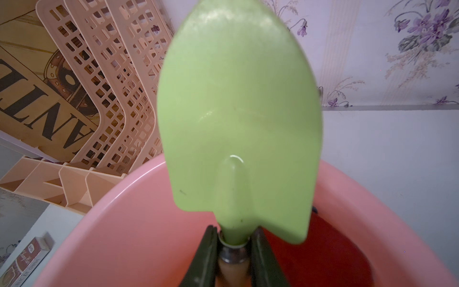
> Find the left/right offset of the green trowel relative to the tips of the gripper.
right by 3 mm
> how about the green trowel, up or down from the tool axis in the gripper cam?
up
